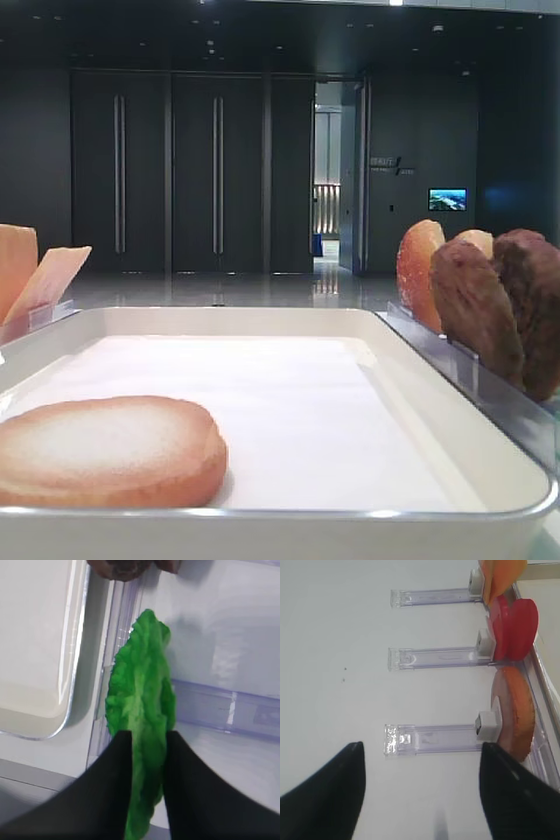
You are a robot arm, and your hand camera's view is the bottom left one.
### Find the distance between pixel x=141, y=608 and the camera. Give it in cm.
The camera is 21.4 centimeters from pixel x=141, y=608.

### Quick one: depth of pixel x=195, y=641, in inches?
Estimated at 8.4 inches.

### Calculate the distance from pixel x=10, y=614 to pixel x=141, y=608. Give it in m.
About 0.106 meters.

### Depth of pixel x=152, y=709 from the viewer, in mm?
Pixel x=152, y=709 sits about 110 millimeters away.

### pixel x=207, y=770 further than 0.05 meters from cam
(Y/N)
Y

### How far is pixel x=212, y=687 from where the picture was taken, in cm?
That's 21.8 centimeters.

